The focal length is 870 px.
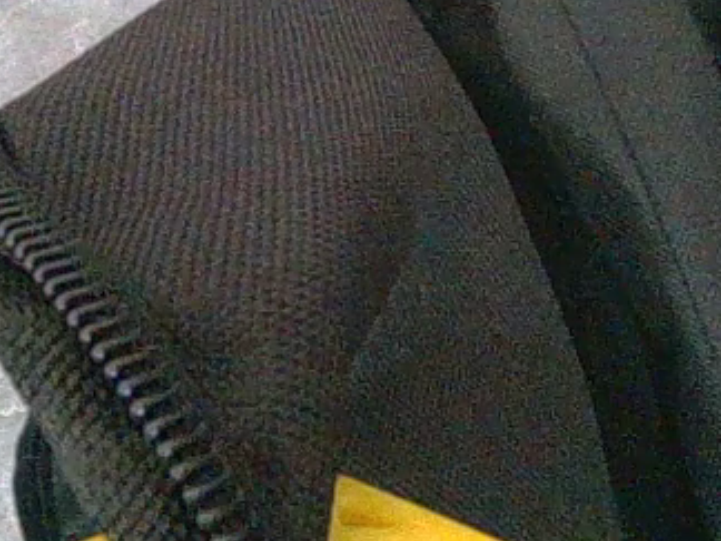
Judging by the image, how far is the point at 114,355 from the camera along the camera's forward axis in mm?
66

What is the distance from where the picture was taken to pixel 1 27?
41.9 centimetres

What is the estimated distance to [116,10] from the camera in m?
0.394

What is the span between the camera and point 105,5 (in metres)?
0.397
